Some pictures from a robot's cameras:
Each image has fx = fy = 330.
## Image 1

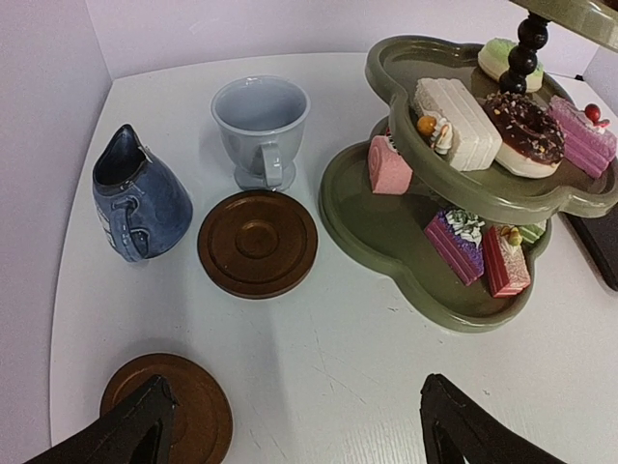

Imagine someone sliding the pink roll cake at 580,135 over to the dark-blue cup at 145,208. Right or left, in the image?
left
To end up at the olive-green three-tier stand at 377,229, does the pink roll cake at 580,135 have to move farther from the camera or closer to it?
farther
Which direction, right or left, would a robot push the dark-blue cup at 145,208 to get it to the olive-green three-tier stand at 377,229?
right
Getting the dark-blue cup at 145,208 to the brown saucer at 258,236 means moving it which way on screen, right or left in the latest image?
right
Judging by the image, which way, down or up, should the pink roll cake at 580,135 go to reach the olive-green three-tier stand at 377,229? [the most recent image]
down
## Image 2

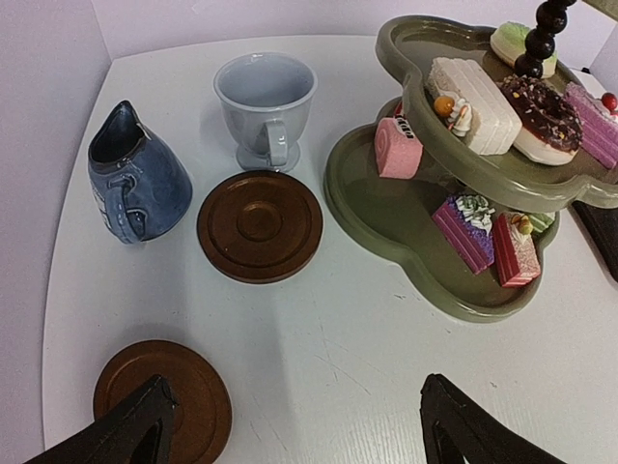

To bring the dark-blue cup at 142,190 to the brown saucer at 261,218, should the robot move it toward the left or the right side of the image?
right
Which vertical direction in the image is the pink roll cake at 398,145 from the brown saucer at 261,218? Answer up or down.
up
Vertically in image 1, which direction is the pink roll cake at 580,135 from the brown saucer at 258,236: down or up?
up
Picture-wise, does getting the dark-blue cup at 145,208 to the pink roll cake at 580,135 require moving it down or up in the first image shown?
up
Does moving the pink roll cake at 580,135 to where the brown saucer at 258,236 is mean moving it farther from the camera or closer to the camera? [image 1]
farther
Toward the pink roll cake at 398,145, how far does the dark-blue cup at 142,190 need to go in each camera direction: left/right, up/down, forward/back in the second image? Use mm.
219 right, then 50 up, then 63 forward
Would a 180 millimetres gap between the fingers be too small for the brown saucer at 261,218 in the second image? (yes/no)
no
